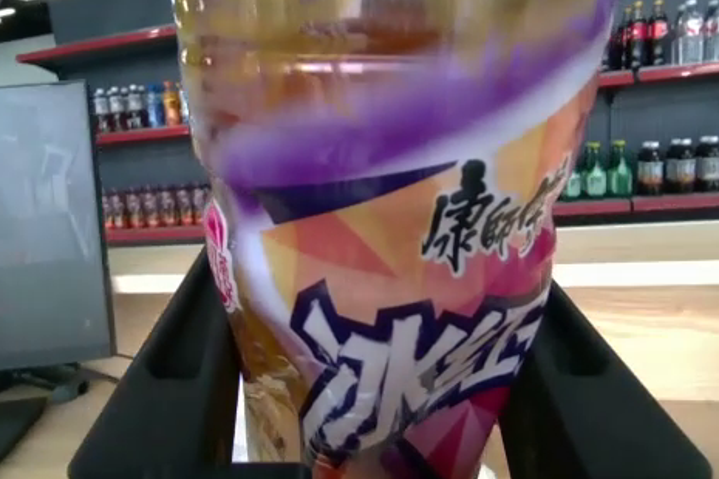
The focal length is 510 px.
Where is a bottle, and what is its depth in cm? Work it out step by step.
Location: (707, 152)
Opposite edges: (710, 136), (710, 190)
Size in pixels = 190 - 136 = 54 px
Real size ≈ 17.4 cm
Depth = focal length × real size / size in pixels = 510 × 17.4 / 54 = 164.3 cm
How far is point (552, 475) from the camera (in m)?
0.073
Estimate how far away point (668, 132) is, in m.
1.695
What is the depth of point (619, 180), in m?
1.629
